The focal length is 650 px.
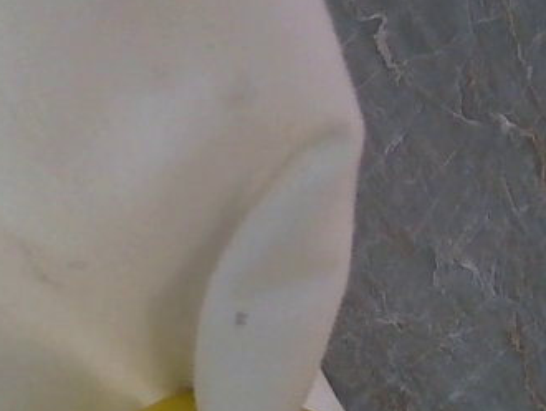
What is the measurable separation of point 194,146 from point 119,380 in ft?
0.15

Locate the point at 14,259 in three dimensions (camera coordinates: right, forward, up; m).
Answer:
(-0.046, 0.113, -0.010)

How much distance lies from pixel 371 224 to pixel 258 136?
40mm

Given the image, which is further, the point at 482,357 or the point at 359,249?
the point at 482,357

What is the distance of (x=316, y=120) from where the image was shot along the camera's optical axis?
0.14 m

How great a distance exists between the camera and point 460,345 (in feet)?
0.57

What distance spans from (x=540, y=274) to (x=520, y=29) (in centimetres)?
6.7

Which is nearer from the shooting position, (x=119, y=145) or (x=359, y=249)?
(x=119, y=145)

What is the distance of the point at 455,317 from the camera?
0.17 m

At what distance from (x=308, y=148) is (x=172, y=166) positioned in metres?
0.03

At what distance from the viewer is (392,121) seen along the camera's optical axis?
155 mm

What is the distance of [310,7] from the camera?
0.14 m

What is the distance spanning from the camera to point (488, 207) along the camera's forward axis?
0.17 metres

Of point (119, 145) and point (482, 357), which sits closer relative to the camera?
point (119, 145)

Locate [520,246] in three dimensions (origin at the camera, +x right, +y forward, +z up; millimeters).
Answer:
(67, 179, -11)

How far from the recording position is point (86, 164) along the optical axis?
11.5cm

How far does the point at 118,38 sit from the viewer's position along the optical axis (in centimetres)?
11.7
